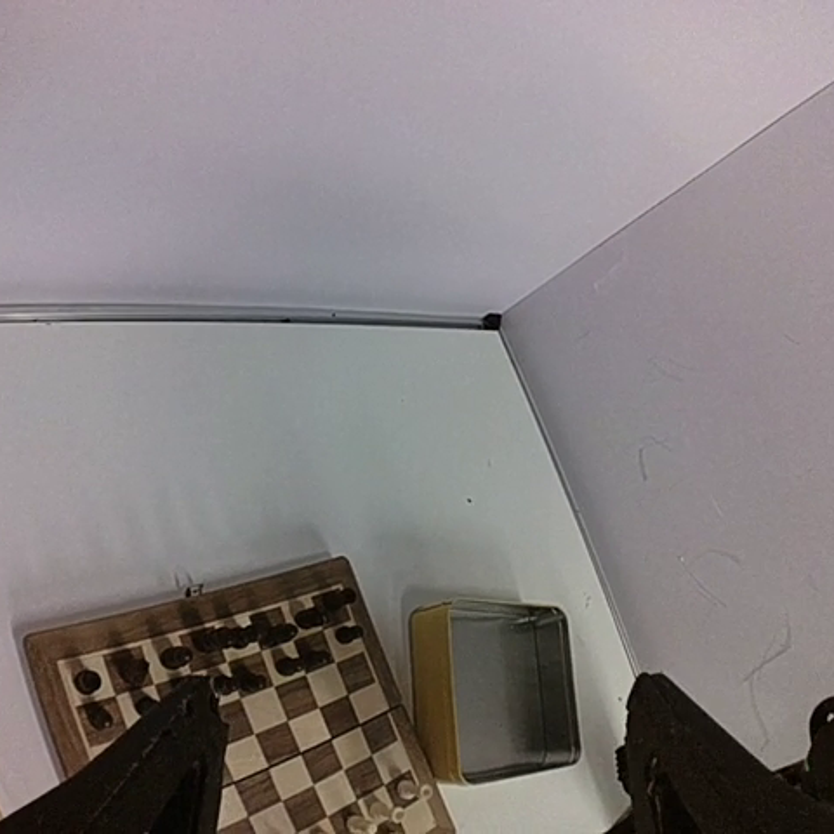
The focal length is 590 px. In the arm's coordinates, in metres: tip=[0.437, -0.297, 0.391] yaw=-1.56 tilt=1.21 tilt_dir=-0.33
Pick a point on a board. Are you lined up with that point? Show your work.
Board: pixel (320, 746)
Where the gripper would land if lowered vertically: (79, 724)
Gap right in the picture ≈ 0.189 m
Gap up in the picture ≈ 0.017 m (as if seen from straight overhead; perspective puts the point's pixel below the landing spot)
Picture right, in the arm's axes = (cos(yaw), sin(yaw)) = (cos(-1.56), sin(-1.56)) = (0.011, -1.000)
Picture up, in the arm's axes = (-sin(yaw), cos(yaw)) = (1.000, 0.011)
Move = gap right × picture right + gap up × picture up = 0.189 × (0.011, -1.000) + 0.017 × (1.000, 0.011) = (0.019, -0.189) m
New position = tip + move = (0.437, -0.297) + (0.019, -0.189) = (0.456, -0.486) m
Length of the move = √(0.019² + (-0.189)²) = 0.190 m
Lined up (within 0.02 m)? 0.190 ≥ 0.02, so no
